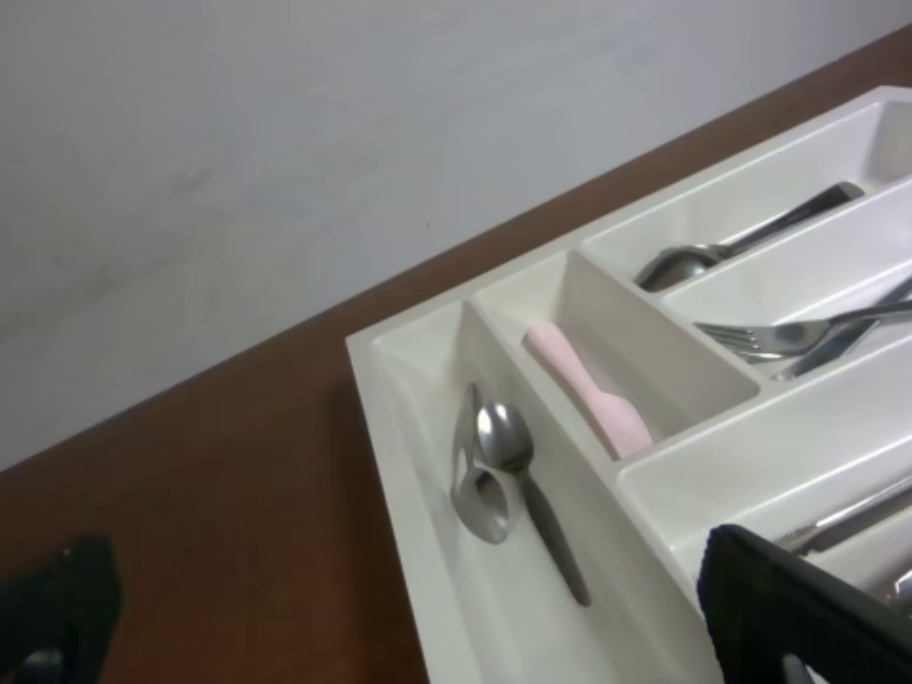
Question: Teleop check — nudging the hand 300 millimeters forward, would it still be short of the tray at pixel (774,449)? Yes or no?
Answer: No

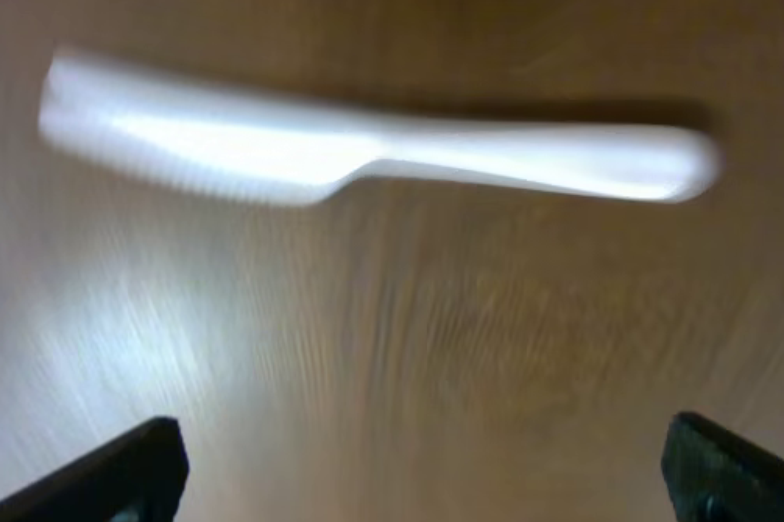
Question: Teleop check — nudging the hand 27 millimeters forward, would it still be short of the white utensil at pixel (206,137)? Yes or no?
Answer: Yes

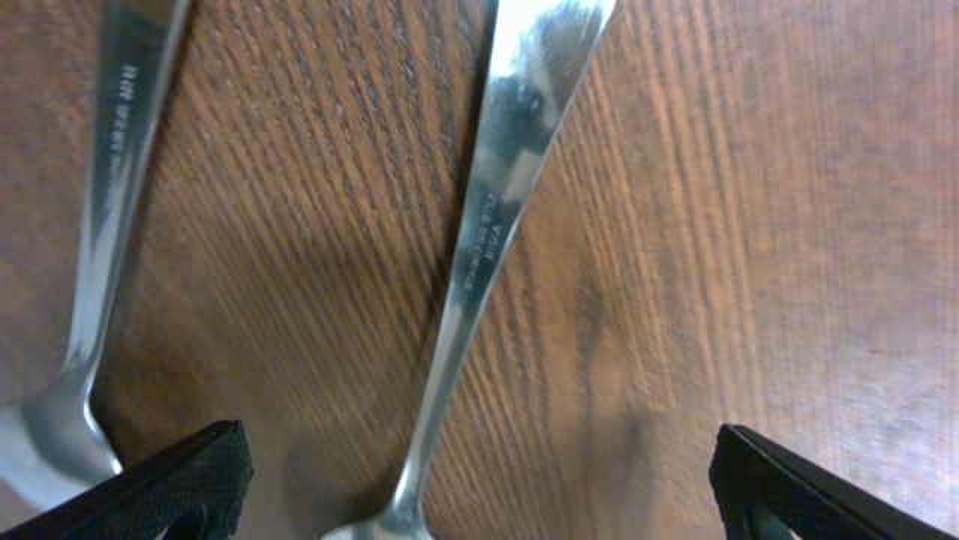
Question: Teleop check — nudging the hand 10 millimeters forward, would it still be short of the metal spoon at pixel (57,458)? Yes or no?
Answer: Yes

